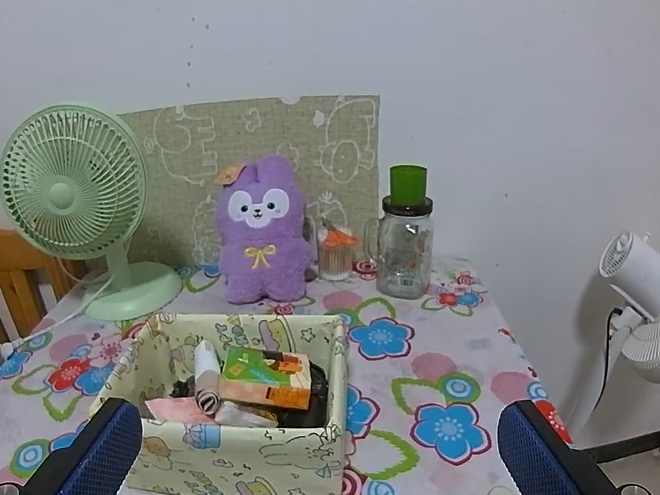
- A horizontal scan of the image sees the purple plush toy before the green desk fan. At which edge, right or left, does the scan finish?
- Left
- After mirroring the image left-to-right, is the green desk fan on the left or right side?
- Right
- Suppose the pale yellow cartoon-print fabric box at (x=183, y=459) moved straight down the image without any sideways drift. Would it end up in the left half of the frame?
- Yes
